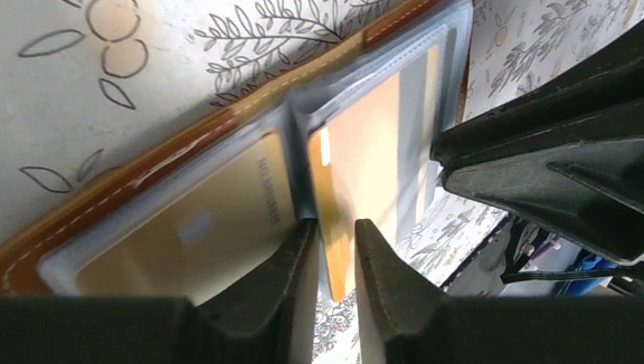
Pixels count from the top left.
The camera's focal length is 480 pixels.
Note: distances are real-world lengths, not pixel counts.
Going straight from point [431, 289] to point [325, 266] covers 8 cm.
The distance from the camera to point [493, 131] is 16 cm.
In the comparison between point [8, 79] and point [218, 10], the closer to the camera is point [8, 79].
Point [8, 79] and point [106, 182] sit about 3 cm from each other.
